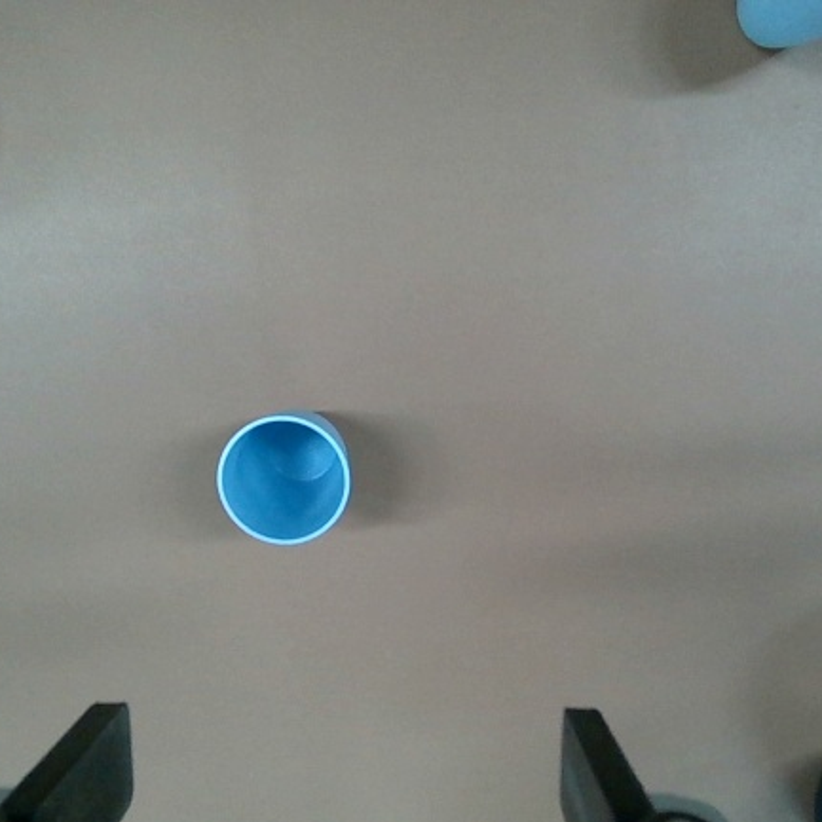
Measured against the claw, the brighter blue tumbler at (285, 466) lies left.
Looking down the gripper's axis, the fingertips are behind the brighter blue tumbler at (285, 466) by 14.9 in.
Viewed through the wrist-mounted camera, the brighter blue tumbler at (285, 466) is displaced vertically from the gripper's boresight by 0.4 in up.
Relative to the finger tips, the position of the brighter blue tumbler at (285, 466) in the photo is higher.
